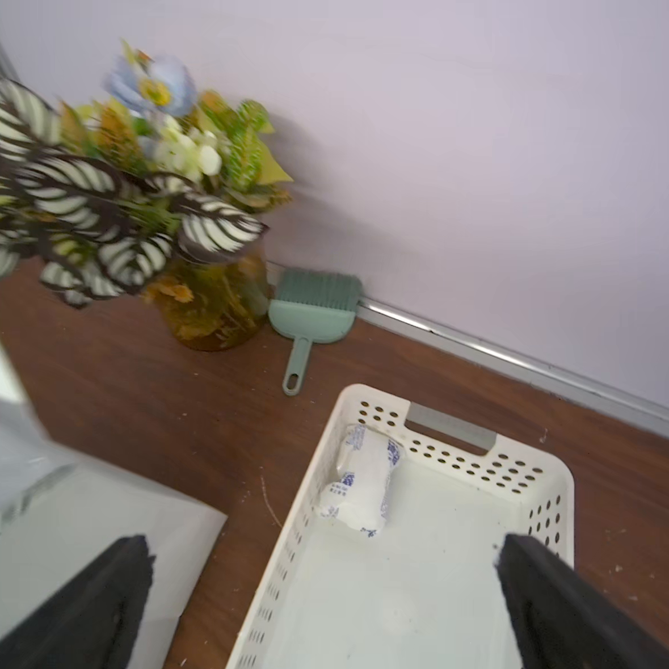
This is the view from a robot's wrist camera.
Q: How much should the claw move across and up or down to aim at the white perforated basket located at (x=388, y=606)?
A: Right by 6.9 cm, down by 26.1 cm
